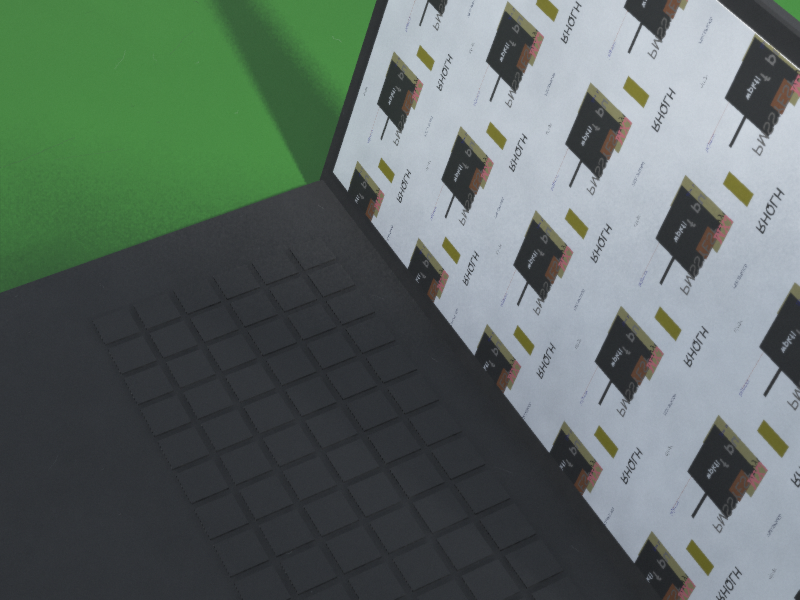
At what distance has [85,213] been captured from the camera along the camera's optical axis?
0.701 metres

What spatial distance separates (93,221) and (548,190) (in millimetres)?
247

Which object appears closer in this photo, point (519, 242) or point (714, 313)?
point (714, 313)

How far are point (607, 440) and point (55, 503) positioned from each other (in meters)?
0.215

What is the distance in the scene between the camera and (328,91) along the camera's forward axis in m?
0.767

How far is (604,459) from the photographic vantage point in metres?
0.547

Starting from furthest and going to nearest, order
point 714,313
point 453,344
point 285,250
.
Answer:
point 285,250
point 453,344
point 714,313

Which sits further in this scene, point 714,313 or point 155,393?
point 155,393

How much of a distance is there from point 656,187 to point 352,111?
7.98 inches

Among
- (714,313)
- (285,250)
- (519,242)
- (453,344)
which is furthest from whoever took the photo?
(285,250)

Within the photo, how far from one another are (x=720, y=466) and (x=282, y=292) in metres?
0.228

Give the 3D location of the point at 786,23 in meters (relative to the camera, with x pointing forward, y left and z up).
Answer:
(0.456, -0.121, 0.087)

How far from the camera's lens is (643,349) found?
1.718ft

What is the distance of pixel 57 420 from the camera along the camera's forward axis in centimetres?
59.7

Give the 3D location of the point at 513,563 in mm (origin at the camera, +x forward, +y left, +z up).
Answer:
(548, -43, -99)

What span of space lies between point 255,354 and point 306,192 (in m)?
0.105

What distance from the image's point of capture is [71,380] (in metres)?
0.612

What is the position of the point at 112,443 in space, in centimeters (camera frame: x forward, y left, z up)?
(58.9, 11.6, -5.8)

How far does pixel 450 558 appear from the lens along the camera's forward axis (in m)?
0.549

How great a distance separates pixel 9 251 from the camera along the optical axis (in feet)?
2.242

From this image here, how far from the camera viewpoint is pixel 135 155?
731mm

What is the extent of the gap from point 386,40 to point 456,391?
0.523 feet
